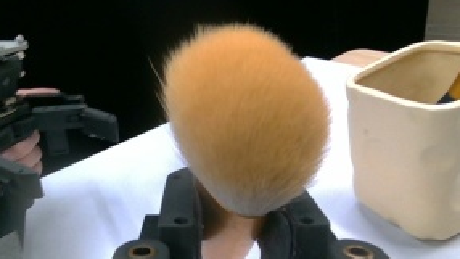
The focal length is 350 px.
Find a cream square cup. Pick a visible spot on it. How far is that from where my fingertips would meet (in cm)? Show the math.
Where the fingertips would meet: at (224, 195), depth ≈ 11.2 cm
Cream square cup: at (435, 152), depth ≈ 19.5 cm
Forward = object depth - fingertip depth = 19.5 - 11.2 = 8.3 cm
Right of the fingertips ≈ 12.4 cm
Down from the fingertips ≈ -1.9 cm
Distance = sqrt(forward^2 + right^2 + down^2) = sqrt(8.3^2 + 12.4^2 + (-1.9)^2) = 15.0 cm
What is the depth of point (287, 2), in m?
1.168
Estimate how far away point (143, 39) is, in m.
1.055
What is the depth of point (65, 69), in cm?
101.2
